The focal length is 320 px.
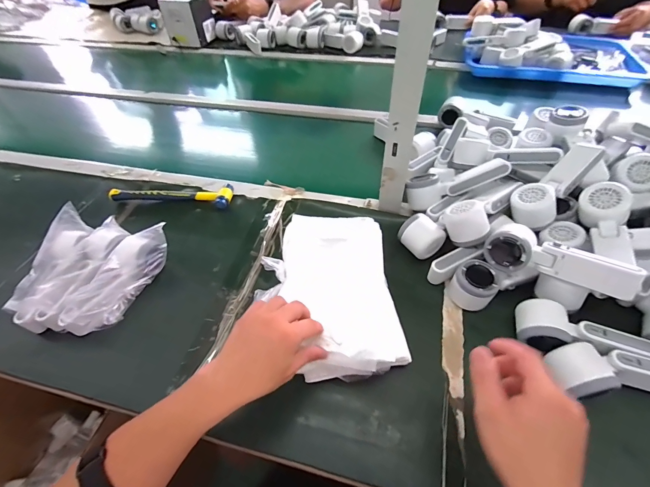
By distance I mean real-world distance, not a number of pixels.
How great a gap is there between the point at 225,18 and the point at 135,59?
16.23 inches

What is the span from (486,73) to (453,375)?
0.92 m

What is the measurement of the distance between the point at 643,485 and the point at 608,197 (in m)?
0.36

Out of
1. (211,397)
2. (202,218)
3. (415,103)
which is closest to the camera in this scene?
(211,397)

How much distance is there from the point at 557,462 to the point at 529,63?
1.04 m

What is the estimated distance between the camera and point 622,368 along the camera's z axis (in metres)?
0.38

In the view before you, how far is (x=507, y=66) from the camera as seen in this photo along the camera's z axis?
92.9 cm

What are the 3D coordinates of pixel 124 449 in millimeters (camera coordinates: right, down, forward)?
(-185, 191, 299)

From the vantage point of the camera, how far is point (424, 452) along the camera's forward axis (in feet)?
1.21

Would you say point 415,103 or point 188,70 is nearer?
point 415,103

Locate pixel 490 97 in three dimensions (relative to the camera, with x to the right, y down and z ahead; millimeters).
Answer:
(516, -455, 1010)

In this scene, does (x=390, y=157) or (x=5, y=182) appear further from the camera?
(x=5, y=182)

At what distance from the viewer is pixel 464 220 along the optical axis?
0.48m

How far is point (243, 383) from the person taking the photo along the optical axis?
1.068ft

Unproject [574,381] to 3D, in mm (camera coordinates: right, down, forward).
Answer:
(285, 158, 369)

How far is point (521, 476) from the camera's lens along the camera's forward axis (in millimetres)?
250

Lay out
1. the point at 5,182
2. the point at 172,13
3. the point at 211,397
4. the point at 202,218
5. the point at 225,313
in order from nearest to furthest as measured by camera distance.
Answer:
the point at 211,397
the point at 225,313
the point at 202,218
the point at 5,182
the point at 172,13

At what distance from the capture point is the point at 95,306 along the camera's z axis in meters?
0.45

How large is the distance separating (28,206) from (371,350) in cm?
77.7

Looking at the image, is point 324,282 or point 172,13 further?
point 172,13

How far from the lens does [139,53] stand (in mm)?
1242

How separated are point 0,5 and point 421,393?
2.26 metres

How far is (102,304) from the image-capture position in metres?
0.45
